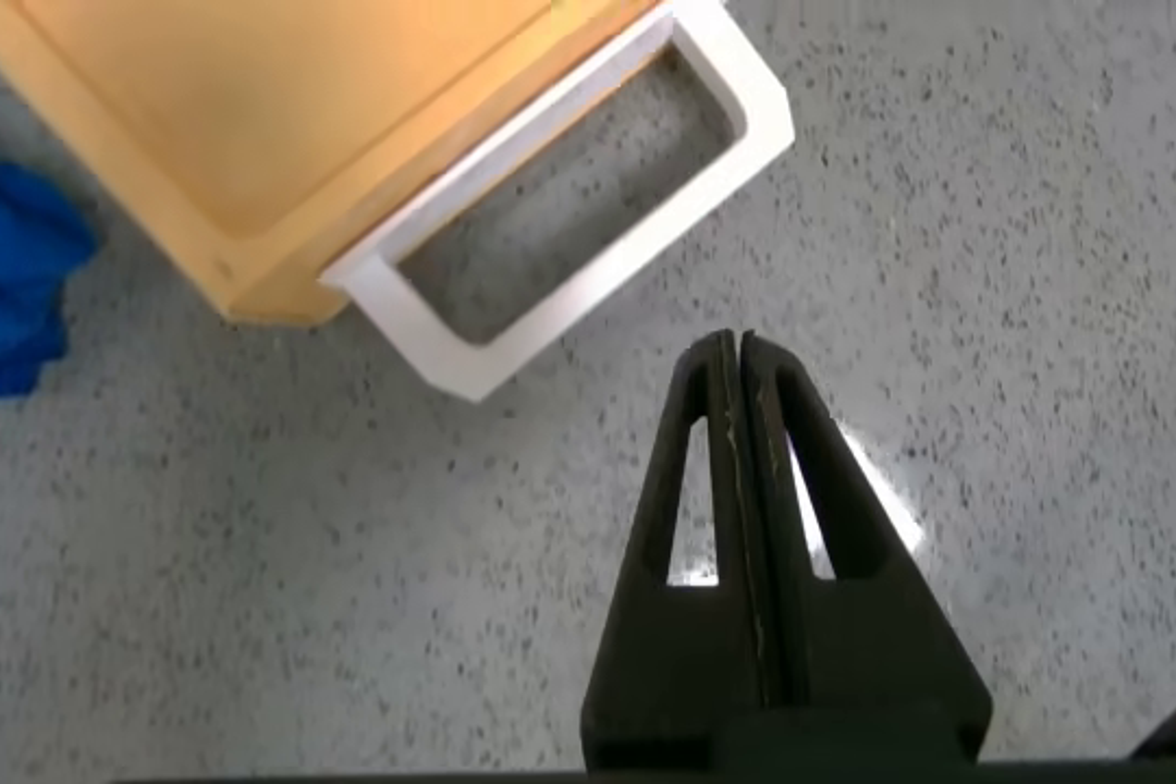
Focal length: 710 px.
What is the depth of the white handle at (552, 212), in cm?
22.0
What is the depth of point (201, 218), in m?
0.170
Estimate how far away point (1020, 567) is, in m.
0.291
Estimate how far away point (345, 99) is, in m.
0.177
